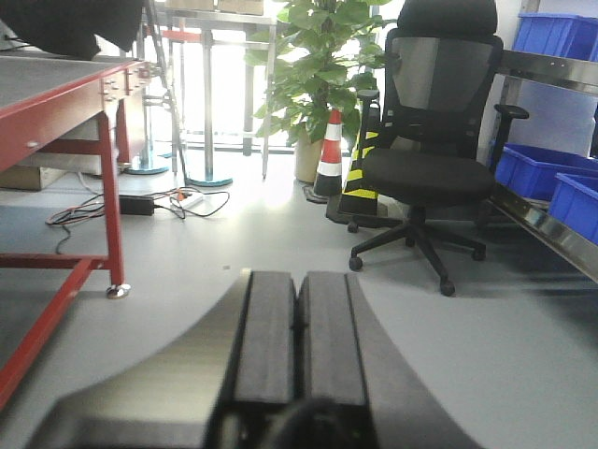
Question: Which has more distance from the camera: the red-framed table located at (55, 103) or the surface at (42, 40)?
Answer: The surface at (42, 40)

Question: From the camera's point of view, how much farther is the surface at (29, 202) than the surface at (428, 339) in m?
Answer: 0.86 m

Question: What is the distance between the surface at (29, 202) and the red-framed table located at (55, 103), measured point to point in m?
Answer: 1.54 m

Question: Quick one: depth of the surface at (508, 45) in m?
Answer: 2.06 m

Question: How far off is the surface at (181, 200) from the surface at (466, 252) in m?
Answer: 1.43 m

